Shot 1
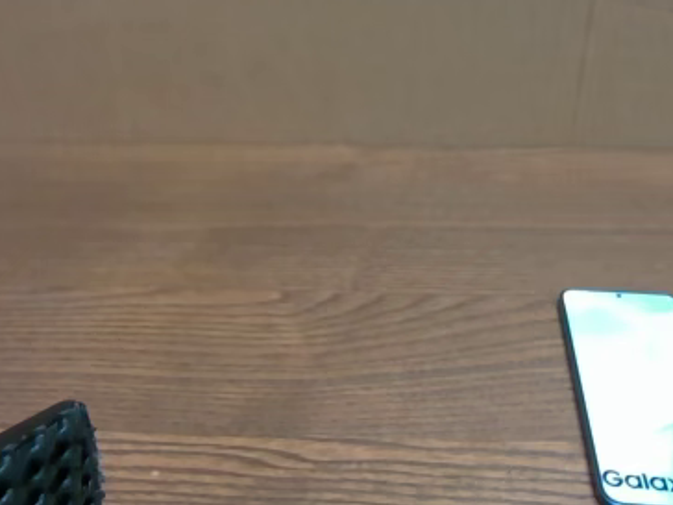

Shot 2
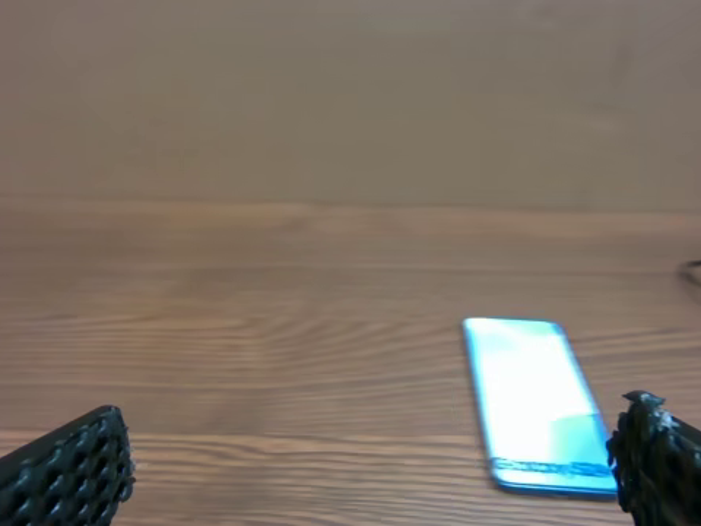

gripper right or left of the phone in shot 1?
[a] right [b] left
[b] left

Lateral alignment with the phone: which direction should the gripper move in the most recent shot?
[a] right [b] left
[a] right

